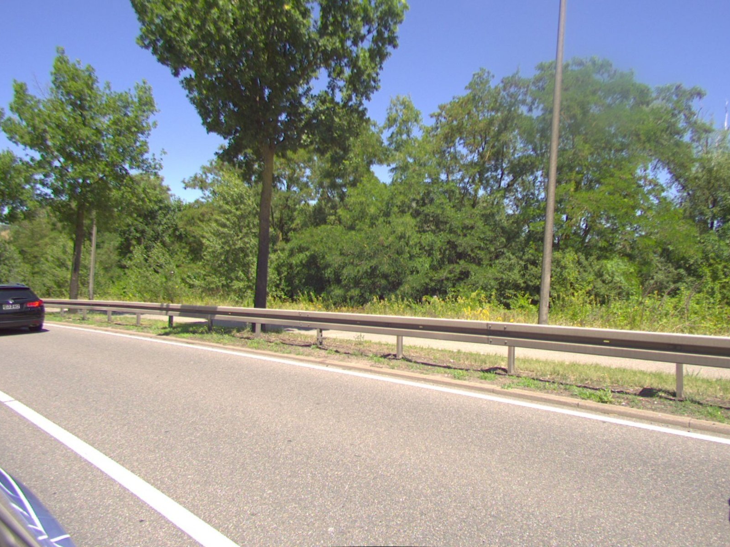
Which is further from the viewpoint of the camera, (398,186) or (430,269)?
(398,186)

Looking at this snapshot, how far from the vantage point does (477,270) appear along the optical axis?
20.3 m

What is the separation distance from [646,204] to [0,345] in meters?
22.1

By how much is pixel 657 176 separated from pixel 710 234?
360cm

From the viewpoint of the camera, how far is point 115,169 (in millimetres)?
19106

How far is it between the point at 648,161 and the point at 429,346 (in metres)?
14.2

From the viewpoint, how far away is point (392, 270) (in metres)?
19.0

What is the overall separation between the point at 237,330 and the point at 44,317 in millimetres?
5113

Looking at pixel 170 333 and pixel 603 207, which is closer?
pixel 170 333

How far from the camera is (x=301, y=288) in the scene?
28.0m

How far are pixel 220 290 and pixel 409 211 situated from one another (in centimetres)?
1067

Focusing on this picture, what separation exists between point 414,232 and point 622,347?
15428mm

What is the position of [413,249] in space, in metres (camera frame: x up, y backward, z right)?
(1.06, -20.73, 2.21)

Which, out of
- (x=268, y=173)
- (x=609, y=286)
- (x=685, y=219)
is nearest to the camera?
(x=268, y=173)

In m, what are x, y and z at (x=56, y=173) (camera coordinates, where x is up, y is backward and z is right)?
(3.65, -17.58, -11.55)

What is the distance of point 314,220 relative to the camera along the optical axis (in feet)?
112

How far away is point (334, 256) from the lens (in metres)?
19.8

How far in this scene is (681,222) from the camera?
17893 millimetres

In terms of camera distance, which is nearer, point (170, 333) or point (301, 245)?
point (170, 333)

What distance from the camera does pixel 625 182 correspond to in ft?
57.7

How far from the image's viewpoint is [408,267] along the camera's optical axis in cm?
1958

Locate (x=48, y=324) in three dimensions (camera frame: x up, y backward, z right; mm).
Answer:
(-1318, -12424, -8368)

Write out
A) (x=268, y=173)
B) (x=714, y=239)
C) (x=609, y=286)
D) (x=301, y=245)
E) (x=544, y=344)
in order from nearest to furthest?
1. (x=544, y=344)
2. (x=268, y=173)
3. (x=609, y=286)
4. (x=714, y=239)
5. (x=301, y=245)
